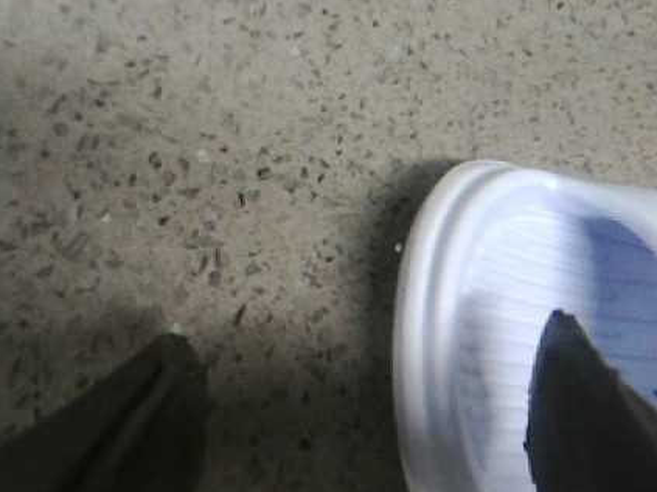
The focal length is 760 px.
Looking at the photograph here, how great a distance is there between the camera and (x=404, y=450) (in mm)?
135

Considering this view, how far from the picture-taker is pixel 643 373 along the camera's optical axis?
0.466 feet

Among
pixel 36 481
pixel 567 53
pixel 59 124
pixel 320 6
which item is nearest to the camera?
pixel 36 481

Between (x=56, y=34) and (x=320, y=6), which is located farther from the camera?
(x=320, y=6)

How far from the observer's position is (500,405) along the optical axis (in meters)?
0.142

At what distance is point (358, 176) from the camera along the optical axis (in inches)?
6.23

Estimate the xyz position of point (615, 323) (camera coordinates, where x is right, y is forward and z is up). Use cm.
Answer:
(5.7, 14.9, -1.5)

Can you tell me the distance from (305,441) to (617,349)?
63 mm

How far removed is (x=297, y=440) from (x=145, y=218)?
4.9cm

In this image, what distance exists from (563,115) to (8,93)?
126mm

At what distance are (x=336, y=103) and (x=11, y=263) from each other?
6.9 cm

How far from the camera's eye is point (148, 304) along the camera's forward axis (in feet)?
0.444

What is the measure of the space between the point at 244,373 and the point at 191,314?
1.5 cm

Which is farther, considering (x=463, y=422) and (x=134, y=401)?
(x=463, y=422)

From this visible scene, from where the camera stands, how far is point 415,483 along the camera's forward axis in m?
0.135

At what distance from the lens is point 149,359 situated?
0.105m

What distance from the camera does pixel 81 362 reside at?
129 millimetres

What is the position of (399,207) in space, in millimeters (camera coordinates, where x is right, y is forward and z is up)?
(15, 162, 8)

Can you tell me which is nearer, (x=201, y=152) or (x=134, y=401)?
(x=134, y=401)

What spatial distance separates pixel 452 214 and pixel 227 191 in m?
0.042

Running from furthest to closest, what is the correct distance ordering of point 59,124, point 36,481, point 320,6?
point 320,6
point 59,124
point 36,481

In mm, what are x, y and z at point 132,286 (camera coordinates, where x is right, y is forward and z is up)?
(-34, 135, -7)

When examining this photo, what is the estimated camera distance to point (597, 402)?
96mm
